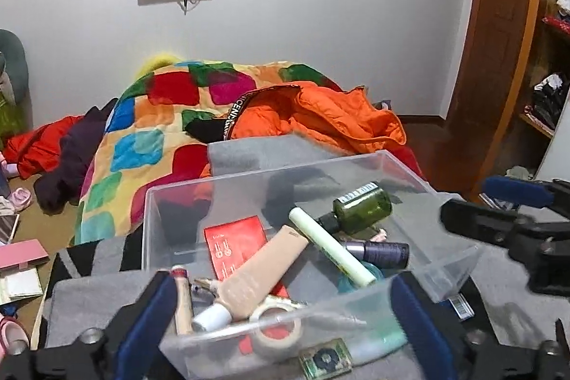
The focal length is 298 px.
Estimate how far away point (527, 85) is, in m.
0.982
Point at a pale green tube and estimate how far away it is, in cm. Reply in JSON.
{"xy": [331, 246], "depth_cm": 25.4}
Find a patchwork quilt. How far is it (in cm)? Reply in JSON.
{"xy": [150, 123], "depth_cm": 67.7}
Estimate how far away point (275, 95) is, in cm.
58.7
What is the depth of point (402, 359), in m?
0.196
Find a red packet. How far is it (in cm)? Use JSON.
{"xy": [234, 239], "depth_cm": 26.8}
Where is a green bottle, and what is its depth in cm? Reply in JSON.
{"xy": [361, 206], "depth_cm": 29.2}
